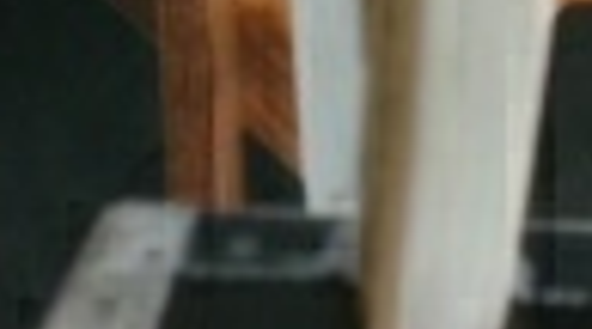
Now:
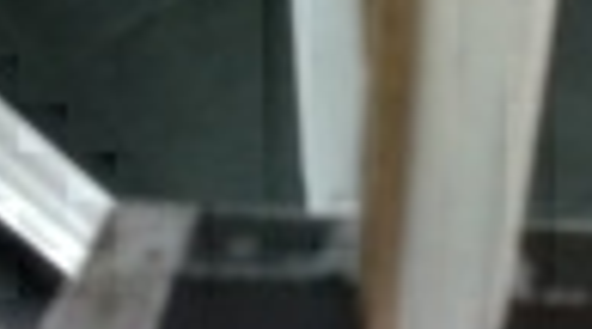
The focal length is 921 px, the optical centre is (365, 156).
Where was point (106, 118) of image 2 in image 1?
out of view
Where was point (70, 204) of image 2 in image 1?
out of view
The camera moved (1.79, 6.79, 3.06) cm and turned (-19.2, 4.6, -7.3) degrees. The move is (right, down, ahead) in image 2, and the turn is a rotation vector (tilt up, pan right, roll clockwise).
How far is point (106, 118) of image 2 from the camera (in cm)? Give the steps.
In image 1: out of view, so can't triangulate
Estimated depth ≈ 80.0 cm
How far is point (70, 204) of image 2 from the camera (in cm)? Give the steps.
In image 1: out of view, so can't triangulate
Estimated depth ≈ 59.4 cm
